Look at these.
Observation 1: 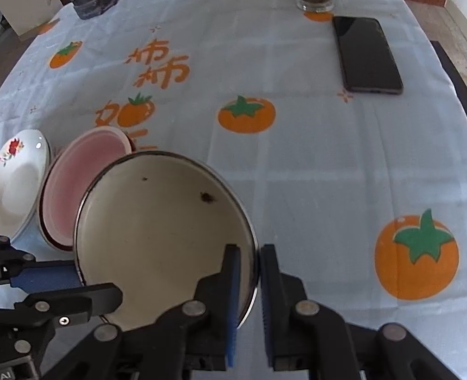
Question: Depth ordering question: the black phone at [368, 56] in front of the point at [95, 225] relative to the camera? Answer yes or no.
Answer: no

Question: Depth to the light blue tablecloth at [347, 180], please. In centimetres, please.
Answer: 25.0 cm

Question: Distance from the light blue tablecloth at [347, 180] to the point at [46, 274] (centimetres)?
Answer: 25.1 cm

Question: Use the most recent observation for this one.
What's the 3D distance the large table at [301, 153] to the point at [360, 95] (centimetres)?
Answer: 10.6 cm

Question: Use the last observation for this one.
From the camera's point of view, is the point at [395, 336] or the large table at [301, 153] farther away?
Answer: the large table at [301, 153]

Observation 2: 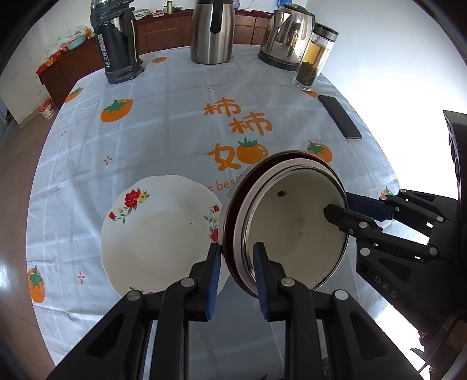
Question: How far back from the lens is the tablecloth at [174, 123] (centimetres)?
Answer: 31.7 cm

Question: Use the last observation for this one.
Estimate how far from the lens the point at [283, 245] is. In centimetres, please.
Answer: 16.8 cm

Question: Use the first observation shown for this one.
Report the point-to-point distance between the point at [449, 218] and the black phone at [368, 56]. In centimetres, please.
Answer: 22.4 cm

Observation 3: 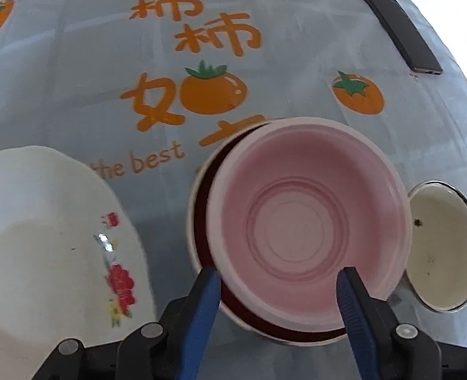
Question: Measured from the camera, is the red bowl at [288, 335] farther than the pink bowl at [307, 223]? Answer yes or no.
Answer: no

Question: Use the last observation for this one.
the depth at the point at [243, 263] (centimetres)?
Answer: 16.6 cm

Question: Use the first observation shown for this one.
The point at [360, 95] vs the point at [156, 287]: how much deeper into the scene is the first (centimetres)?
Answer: 13.6 cm

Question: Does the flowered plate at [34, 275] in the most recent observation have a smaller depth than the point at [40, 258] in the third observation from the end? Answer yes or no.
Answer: yes

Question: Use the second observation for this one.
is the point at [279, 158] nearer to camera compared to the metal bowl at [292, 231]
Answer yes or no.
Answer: yes

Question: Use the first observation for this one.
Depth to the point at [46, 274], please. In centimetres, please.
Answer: 13.0 cm

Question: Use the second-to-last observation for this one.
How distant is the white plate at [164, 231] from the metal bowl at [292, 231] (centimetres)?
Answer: 16.4 cm

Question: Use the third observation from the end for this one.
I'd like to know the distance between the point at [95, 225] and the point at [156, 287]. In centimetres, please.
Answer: 5.0 cm

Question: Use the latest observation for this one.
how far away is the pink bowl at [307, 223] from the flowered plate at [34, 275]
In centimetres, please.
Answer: 19.1 cm

